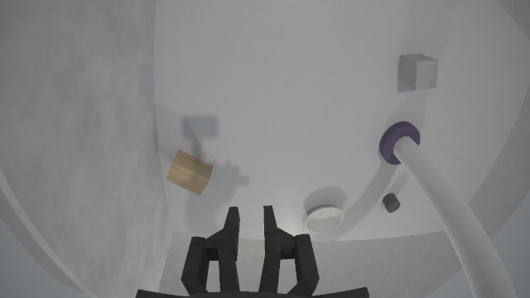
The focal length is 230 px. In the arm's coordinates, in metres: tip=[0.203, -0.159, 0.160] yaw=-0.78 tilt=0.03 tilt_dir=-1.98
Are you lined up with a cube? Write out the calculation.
Cube: pixel (418, 71)
Where the gripper would land: (253, 91)
Error right in the picture ≈ 0.249 m
Error up in the picture ≈ 0.050 m
Picture right, in the arm's axes = (cos(yaw), sin(yaw)) = (cos(-0.78), sin(-0.78)) = (0.711, -0.703)
Picture up, in the arm's axes = (-sin(yaw), cos(yaw)) = (0.703, 0.711)
Move = error right * picture right + error up * picture up = 0.249 * (0.711, -0.703) + 0.050 * (0.703, 0.711) = (0.212, -0.139) m
Goal = tip + move = (0.203, -0.159) + (0.212, -0.139) = (0.415, -0.298) m
Distance to move = sqrt(0.212^2 + (-0.139)^2) = 0.254 m
Lined up (within 0.02 m)? 0.254 >= 0.02, so no
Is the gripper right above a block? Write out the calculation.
Block: pixel (190, 172)
Where the gripper would land: (253, 91)
Error right in the picture ≈ -0.114 m
Error up in the picture ≈ -0.117 m
Picture right, in the arm's axes = (cos(yaw), sin(yaw)) = (cos(-0.78), sin(-0.78)) = (0.711, -0.703)
Picture up, in the arm's axes = (-sin(yaw), cos(yaw)) = (0.703, 0.711)
Move = error right * picture right + error up * picture up = -0.114 * (0.711, -0.703) + (-0.117) * (0.703, 0.711) = (-0.163, -0.003) m
Goal = tip + move = (0.203, -0.159) + (-0.163, -0.003) = (0.040, -0.162) m
Distance to move = sqrt((-0.163)^2 + (-0.003)^2) = 0.163 m
Lined up (within 0.02 m)? 0.163 >= 0.02, so no
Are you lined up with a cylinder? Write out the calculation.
Cylinder: pixel (391, 203)
Where the gripper would land: (253, 91)
Error right in the picture ≈ 0.296 m
Error up in the picture ≈ -0.251 m
Picture right, in the arm's axes = (cos(yaw), sin(yaw)) = (cos(-0.78), sin(-0.78)) = (0.711, -0.703)
Picture up, in the arm's axes = (-sin(yaw), cos(yaw)) = (0.703, 0.711)
Move = error right * picture right + error up * picture up = 0.296 * (0.711, -0.703) + (-0.251) * (0.703, 0.711) = (0.034, -0.387) m
Goal = tip + move = (0.203, -0.159) + (0.034, -0.387) = (0.237, -0.546) m
Distance to move = sqrt(0.034^2 + (-0.387)^2) = 0.388 m
Lined up (within 0.02 m)? 0.388 >= 0.02, so no
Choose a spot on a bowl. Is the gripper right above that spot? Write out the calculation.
Bowl: pixel (324, 219)
Where the gripper would land: (253, 91)
Error right in the picture ≈ 0.145 m
Error up in the picture ≈ -0.308 m
Picture right, in the arm's axes = (cos(yaw), sin(yaw)) = (cos(-0.78), sin(-0.78)) = (0.711, -0.703)
Picture up, in the arm's axes = (-sin(yaw), cos(yaw)) = (0.703, 0.711)
Move = error right * picture right + error up * picture up = 0.145 * (0.711, -0.703) + (-0.308) * (0.703, 0.711) = (-0.113, -0.321) m
Goal = tip + move = (0.203, -0.159) + (-0.113, -0.321) = (0.090, -0.480) m
Distance to move = sqrt((-0.113)^2 + (-0.321)^2) = 0.340 m
Lined up (within 0.02 m)? 0.340 >= 0.02, so no
